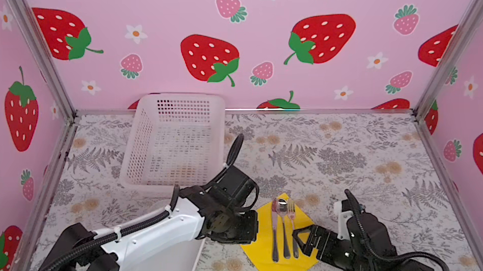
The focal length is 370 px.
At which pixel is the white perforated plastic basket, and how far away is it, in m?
(173, 138), 1.170 m
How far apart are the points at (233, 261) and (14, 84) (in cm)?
73.1
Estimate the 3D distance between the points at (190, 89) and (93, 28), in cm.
33.7
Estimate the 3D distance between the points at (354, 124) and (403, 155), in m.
0.178
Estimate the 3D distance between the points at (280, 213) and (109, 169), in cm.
52.1
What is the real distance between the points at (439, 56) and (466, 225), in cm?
50.7
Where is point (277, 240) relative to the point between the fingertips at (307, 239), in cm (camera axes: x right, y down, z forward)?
-5.8, 2.4, 8.7
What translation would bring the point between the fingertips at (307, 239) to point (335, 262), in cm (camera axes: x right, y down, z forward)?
3.6, 2.2, -10.7
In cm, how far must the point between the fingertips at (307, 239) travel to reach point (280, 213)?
13.3
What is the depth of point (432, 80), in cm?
117.9
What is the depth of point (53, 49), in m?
1.090
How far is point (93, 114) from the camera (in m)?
1.236
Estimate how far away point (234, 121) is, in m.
1.226
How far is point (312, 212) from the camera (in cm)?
100.0
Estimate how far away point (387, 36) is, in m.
1.069
